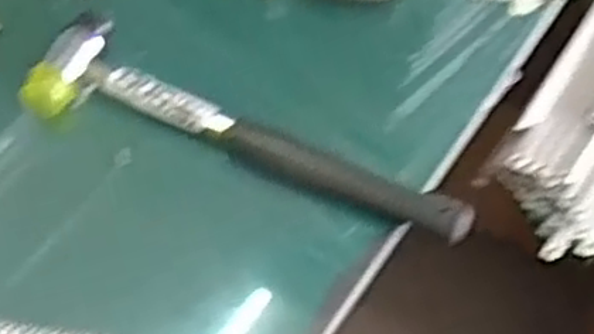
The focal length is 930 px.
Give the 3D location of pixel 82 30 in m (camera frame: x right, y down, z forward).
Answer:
(-0.118, -0.075, 0.507)

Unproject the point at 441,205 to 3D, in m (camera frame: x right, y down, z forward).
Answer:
(0.075, 0.020, 0.483)

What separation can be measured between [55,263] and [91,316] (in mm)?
82

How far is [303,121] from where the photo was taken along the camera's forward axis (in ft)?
2.602

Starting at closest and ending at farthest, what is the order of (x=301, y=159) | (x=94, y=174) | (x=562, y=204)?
1. (x=301, y=159)
2. (x=562, y=204)
3. (x=94, y=174)

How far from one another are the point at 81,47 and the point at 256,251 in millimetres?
668

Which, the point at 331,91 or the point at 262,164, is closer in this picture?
the point at 262,164

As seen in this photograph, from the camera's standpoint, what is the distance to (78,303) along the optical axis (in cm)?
117.6

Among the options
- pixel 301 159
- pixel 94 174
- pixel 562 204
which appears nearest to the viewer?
pixel 301 159

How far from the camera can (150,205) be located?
1144 mm

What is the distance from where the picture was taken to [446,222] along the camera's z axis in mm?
482

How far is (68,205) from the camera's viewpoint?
1.143m

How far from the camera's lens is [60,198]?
44.99 inches

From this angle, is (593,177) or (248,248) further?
(248,248)

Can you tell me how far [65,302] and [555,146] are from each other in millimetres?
702

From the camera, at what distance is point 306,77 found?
77.3 cm

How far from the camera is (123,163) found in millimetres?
1136

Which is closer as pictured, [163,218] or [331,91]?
[331,91]

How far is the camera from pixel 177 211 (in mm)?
1142

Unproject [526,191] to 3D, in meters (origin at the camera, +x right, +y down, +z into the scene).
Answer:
(0.175, 0.019, 0.712)

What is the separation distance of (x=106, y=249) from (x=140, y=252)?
43 mm

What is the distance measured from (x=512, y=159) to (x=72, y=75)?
356 millimetres

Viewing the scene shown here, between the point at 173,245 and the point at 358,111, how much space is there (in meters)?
0.462
